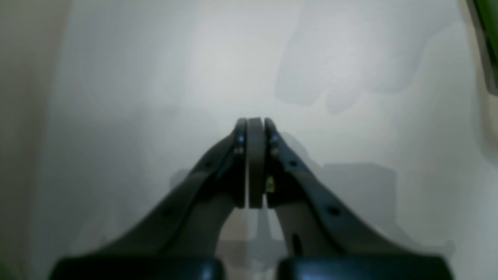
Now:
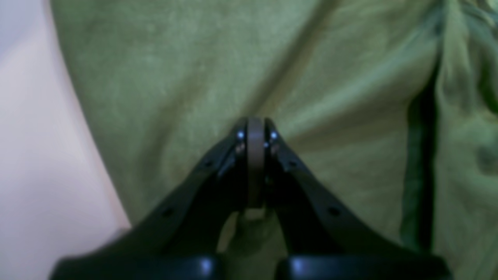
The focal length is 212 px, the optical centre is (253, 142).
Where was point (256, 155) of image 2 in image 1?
moved
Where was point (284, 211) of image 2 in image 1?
on the gripper
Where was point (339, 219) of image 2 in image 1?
on the gripper
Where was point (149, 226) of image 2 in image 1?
on the gripper
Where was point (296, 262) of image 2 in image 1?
on the gripper
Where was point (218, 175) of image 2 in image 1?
on the gripper
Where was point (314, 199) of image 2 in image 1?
on the gripper
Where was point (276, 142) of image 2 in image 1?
on the gripper
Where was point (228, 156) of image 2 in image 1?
on the gripper
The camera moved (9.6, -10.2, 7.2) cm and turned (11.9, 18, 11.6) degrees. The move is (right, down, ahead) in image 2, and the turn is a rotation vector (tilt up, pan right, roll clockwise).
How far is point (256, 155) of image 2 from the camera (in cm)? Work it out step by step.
Match in image 1: it moved, so can't triangulate
Depth: about 9.7 cm
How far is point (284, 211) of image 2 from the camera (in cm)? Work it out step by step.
Match in image 1: it moves with the camera, so can't triangulate
Depth: about 8.8 cm
